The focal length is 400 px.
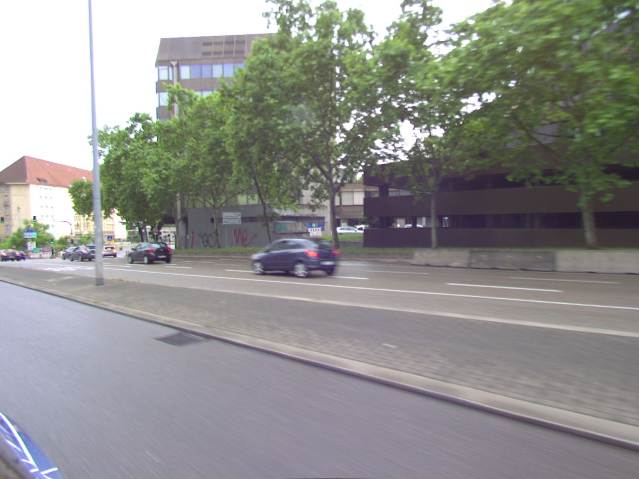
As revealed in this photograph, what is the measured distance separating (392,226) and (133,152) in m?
27.9

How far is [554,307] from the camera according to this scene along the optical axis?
23.4 ft

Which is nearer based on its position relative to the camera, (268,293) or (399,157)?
(268,293)

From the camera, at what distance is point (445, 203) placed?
28630 millimetres

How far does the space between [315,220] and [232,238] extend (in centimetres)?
1005

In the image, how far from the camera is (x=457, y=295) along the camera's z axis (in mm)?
9118

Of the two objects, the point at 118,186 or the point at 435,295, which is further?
the point at 118,186

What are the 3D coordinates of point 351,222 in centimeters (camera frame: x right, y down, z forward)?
(494, -247, 6109)

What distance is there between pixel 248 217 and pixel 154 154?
12.4 m

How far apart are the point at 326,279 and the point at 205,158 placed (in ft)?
80.6

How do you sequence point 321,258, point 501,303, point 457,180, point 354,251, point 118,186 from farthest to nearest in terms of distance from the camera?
1. point 118,186
2. point 457,180
3. point 354,251
4. point 321,258
5. point 501,303

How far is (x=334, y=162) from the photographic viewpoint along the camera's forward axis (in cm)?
3371

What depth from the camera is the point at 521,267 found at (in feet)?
52.2

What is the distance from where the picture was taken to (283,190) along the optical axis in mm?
33357

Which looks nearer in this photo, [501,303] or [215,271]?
[501,303]

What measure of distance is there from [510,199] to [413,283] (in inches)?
669

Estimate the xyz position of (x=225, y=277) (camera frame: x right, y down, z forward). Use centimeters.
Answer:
(-362, 144, 1560)

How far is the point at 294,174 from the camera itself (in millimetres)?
35211

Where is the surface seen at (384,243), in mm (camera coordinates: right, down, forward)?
(5315, 304, 32303)

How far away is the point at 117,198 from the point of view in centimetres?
4380

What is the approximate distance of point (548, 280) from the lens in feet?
39.1

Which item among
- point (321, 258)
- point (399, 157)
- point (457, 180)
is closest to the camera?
point (321, 258)

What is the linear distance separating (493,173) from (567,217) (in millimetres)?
26166
